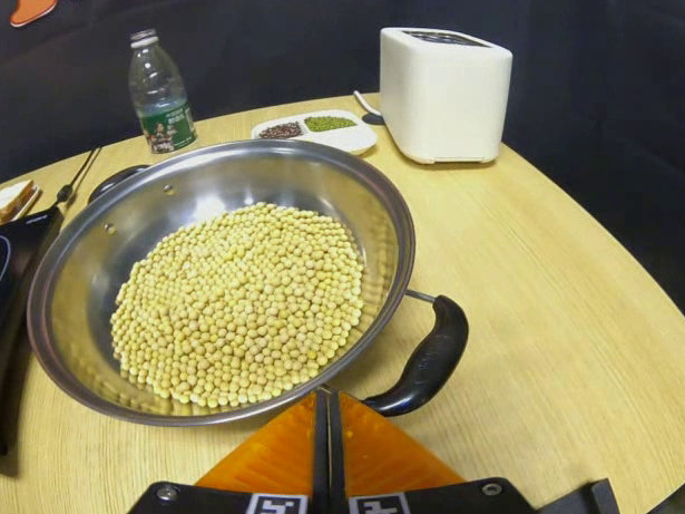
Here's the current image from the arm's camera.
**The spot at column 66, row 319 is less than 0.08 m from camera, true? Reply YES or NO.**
NO.

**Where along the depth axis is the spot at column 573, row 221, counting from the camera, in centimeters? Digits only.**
30.0

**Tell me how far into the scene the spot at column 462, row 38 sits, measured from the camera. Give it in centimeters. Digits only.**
37.2

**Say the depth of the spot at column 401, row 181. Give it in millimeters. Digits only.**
370

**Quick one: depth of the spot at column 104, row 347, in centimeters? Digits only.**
19.3

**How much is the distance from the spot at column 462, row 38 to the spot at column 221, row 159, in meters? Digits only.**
0.366

